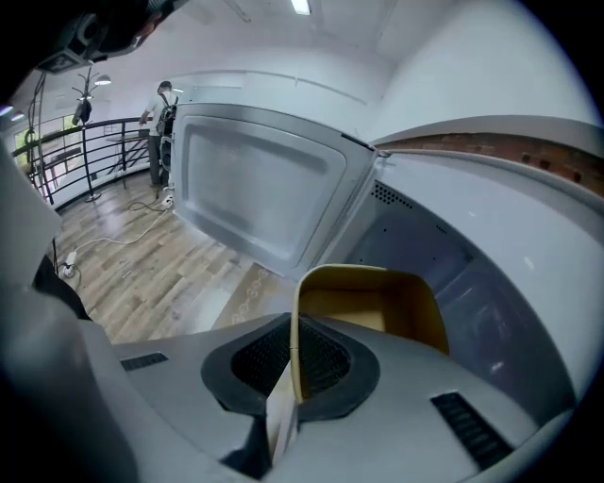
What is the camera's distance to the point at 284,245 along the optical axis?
233 millimetres

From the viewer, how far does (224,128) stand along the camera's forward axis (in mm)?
158

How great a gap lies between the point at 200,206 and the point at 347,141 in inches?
11.04

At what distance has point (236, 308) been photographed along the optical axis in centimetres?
20.5

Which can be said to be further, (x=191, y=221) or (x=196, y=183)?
(x=191, y=221)

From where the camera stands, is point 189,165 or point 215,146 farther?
point 189,165

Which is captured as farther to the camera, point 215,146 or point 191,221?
point 191,221

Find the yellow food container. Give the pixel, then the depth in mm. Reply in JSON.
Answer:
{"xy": [377, 303], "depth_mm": 139}

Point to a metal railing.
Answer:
(86, 156)

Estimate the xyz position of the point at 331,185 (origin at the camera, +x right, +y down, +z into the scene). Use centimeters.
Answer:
(3.8, -6.8, 16.3)

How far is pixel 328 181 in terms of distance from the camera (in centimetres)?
16.1

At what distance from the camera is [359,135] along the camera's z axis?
75.53 inches

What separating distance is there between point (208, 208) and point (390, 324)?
342 millimetres

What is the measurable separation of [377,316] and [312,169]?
184 millimetres

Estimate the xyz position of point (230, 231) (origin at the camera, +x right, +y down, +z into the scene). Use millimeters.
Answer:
(-132, -19, 256)

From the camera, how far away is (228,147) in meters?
0.172

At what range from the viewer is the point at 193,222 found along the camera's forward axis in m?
0.273

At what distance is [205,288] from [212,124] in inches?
41.01

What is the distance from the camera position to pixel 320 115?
1.896 meters
